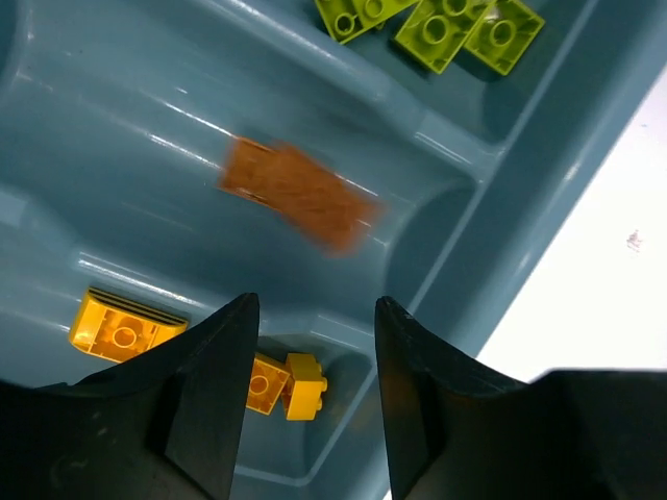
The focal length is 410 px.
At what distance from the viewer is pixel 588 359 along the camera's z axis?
1.138ft

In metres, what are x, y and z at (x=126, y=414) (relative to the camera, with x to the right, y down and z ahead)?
(-0.027, 0.021, 0.055)

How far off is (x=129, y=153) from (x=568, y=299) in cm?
32.9

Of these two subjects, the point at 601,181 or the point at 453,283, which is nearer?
the point at 453,283

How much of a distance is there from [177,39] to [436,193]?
0.159 metres

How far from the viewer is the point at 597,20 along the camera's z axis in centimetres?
18.8

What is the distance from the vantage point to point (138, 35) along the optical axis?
20.0cm

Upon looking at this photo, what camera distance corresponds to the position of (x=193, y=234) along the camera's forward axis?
0.791 ft

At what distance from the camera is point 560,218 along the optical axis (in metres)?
0.189

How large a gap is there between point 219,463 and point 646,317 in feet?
1.262

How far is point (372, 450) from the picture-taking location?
0.741ft

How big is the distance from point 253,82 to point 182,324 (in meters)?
0.147

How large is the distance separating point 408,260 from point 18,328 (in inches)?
9.41

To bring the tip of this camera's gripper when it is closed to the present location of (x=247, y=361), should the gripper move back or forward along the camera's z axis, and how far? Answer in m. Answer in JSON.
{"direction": "back", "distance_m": 0.020}

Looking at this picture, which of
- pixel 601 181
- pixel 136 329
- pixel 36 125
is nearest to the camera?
pixel 36 125

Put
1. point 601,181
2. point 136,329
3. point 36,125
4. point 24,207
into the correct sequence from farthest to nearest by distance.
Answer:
1. point 601,181
2. point 136,329
3. point 36,125
4. point 24,207

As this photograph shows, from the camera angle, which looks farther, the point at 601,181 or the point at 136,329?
the point at 601,181

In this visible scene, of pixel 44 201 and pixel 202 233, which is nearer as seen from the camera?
pixel 44 201

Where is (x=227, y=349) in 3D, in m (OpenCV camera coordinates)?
(-0.026, 0.024, 0.106)

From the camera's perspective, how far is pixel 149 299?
0.183m

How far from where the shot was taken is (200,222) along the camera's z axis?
24.1 cm

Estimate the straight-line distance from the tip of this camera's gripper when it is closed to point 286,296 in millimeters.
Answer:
115

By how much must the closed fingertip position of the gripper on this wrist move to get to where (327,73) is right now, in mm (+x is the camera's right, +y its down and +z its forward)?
(5, -92, 16)

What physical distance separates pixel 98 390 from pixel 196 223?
18.6cm

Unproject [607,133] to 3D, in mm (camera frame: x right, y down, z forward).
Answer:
(123, -54, 178)

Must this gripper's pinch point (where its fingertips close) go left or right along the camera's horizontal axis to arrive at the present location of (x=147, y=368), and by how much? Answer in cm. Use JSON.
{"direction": "left", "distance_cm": 3.1}

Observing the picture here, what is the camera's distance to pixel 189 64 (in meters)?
0.209
